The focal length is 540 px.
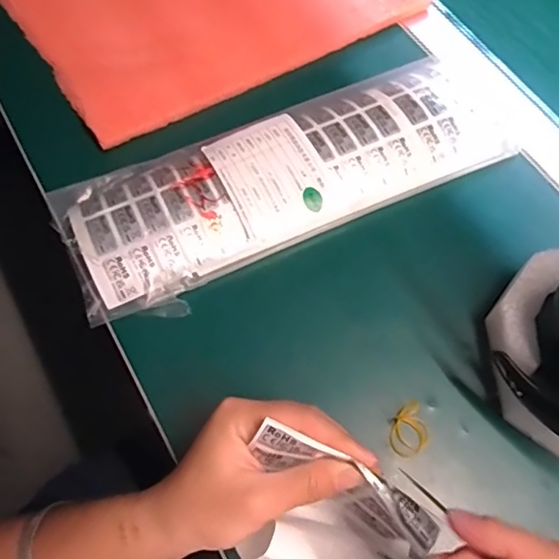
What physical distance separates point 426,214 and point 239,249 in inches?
5.76

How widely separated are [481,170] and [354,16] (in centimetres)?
18.4

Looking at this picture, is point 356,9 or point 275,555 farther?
point 356,9

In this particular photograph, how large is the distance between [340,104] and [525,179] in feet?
0.516

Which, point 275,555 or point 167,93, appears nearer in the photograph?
point 275,555

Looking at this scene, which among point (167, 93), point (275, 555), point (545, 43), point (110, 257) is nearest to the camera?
point (275, 555)

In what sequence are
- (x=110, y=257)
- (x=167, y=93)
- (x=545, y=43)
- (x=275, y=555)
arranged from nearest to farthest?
(x=275, y=555), (x=110, y=257), (x=167, y=93), (x=545, y=43)

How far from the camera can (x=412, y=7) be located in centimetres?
49.5

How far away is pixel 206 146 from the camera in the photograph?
417 millimetres

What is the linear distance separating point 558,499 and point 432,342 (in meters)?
0.121

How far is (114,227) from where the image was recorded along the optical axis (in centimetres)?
38.3

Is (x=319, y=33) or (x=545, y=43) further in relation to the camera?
(x=545, y=43)

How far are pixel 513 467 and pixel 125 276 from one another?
28.6 centimetres

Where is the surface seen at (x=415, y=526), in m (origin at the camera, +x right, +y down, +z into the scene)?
(0.067, 0.122, 0.267)

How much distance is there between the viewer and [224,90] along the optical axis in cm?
45.3

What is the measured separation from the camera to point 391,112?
419mm

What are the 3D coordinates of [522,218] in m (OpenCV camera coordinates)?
(0.182, -0.045, 0.404)

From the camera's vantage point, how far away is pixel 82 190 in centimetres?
40.8

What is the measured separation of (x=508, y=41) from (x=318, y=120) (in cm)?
92.7

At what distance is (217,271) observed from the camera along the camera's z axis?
1.288 ft

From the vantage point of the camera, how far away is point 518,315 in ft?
1.122

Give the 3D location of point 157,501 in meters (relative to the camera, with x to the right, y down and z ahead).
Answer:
(-0.065, 0.120, 0.290)

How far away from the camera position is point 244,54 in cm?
46.5
